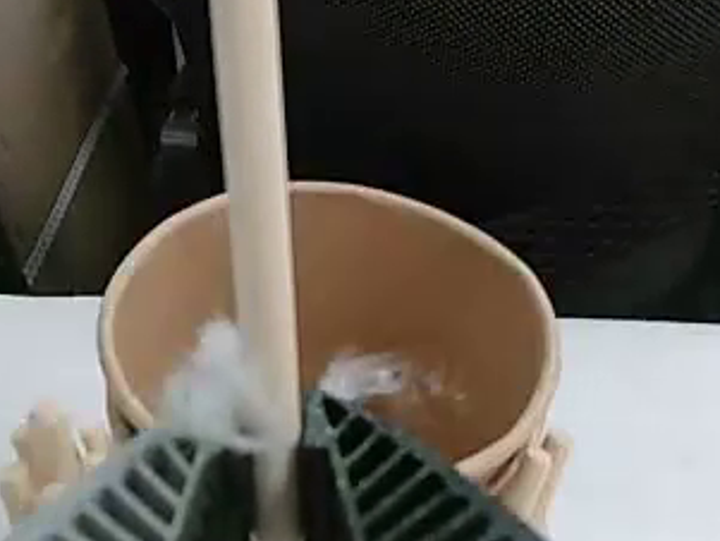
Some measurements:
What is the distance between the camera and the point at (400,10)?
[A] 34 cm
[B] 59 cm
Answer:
[B]
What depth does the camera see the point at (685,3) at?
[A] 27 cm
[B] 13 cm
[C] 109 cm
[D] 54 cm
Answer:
[D]
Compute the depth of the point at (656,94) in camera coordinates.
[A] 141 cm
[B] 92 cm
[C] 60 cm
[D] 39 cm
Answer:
[C]
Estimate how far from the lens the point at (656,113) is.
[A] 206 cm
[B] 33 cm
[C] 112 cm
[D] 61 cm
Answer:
[D]
